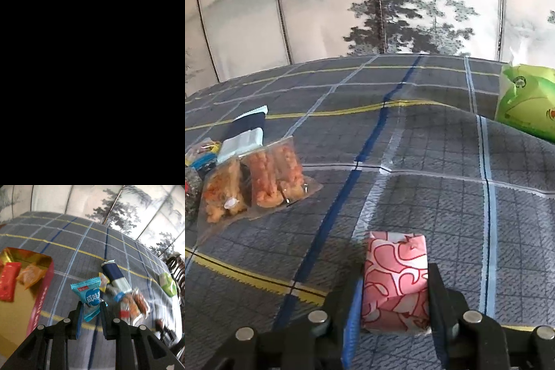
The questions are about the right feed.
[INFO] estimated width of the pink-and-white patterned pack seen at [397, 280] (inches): 1.1
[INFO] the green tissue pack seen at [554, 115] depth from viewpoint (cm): 19.3
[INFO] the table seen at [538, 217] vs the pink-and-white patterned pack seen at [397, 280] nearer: pink-and-white patterned pack
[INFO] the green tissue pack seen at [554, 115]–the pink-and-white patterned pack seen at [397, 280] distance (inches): 8.6
